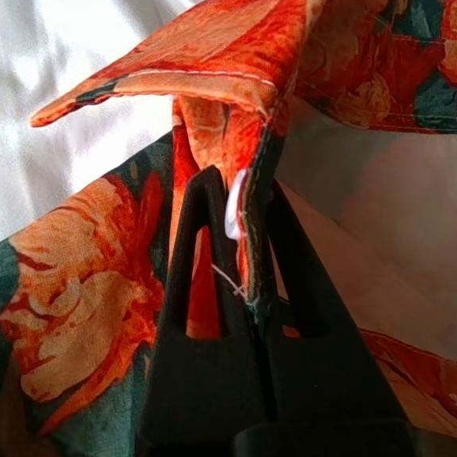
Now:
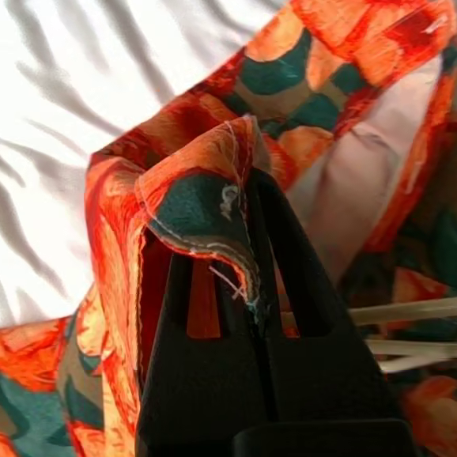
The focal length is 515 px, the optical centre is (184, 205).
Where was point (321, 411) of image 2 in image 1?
on the gripper
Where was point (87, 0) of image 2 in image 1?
out of view
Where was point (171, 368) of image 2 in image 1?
on the gripper
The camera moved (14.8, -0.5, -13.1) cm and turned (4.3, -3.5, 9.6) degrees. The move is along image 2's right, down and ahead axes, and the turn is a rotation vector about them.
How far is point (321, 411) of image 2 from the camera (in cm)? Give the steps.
Match in image 1: it moves with the camera, so can't triangulate
Estimated depth ≈ 7.4 cm
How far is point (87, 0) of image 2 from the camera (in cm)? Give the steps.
Match in image 1: out of view, so can't triangulate
Estimated depth ≈ 38.8 cm
